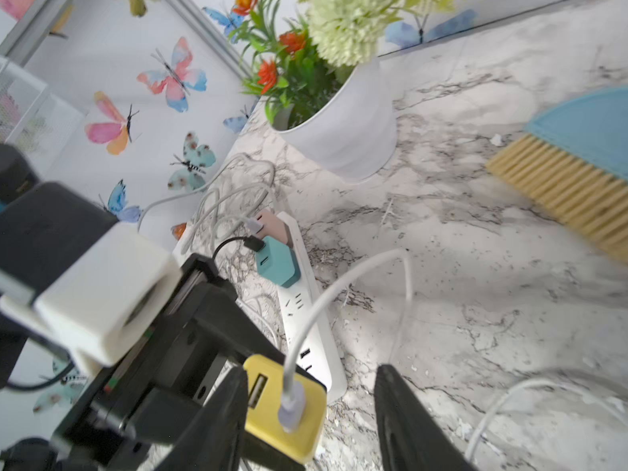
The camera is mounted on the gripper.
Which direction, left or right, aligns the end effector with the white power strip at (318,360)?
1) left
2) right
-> 2)
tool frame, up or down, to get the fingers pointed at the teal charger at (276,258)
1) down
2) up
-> 1)
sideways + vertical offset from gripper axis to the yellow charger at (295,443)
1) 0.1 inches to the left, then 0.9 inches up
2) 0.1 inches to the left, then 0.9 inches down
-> 2)
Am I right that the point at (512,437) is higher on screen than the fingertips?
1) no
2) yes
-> 1)
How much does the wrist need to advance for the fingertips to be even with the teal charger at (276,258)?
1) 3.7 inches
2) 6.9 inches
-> 2)
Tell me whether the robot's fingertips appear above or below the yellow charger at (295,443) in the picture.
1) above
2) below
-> 1)
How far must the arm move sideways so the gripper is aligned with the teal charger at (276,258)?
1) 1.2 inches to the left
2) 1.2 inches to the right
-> 1)
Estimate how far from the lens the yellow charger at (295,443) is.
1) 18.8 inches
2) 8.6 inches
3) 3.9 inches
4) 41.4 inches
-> 3)
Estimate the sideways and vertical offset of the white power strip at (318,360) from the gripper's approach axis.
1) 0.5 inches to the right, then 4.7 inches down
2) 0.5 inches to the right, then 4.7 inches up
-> 1)
